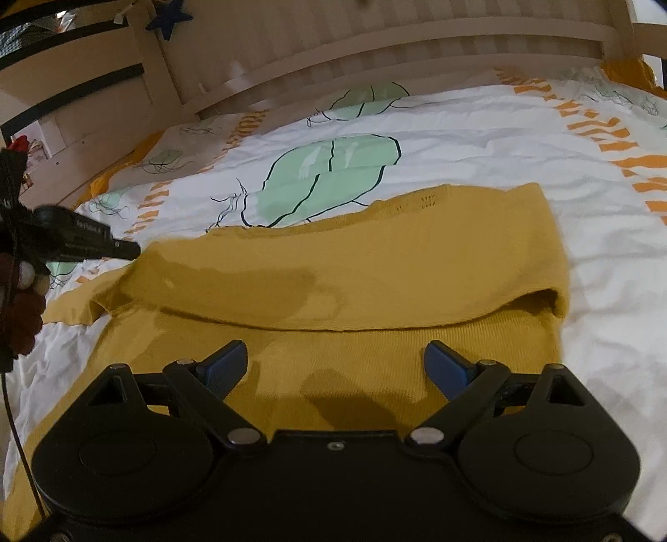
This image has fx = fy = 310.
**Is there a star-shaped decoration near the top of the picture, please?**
Yes, there is.

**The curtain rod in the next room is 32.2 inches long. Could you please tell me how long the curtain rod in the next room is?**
The curtain rod in the next room is 32.2 inches long.

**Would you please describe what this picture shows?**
A mustard-yellow garment lies partly folded on a bed with white, leaf-patterned bedding, with a black gripper in the foreground and another black device held at the left.

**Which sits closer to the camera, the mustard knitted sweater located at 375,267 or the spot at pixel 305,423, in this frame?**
The spot at pixel 305,423

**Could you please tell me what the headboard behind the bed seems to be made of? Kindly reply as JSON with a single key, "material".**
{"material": "wood"}

